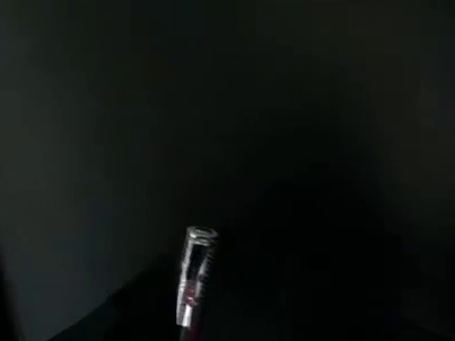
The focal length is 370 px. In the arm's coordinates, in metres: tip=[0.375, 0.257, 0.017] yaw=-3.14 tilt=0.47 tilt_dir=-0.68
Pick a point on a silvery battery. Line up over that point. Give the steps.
Silvery battery: pixel (197, 271)
Going straight down, the gripper lands at: (228, 264)
Gap right in the picture ≈ -0.009 m
Gap up in the picture ≈ -0.002 m
Picture right, in the arm's axes = (cos(yaw), sin(yaw)) = (cos(-3.14), sin(-3.14)) = (-1.000, -0.002)
Picture up, in the arm's axes = (-sin(yaw), cos(yaw)) = (0.002, -1.000)
Move = gap right × picture right + gap up × picture up = -0.009 × (-1.000, -0.002) + (-0.002) × (0.002, -1.000) = (0.009, 0.002) m
Target = tip + move = (0.375, 0.257) + (0.009, 0.002) = (0.384, 0.259) m
Length of the move = √(0.009² + 0.002²) = 0.009 m
Lined up before moving (within 0.02 m)? 0.009 < 0.02, so yes
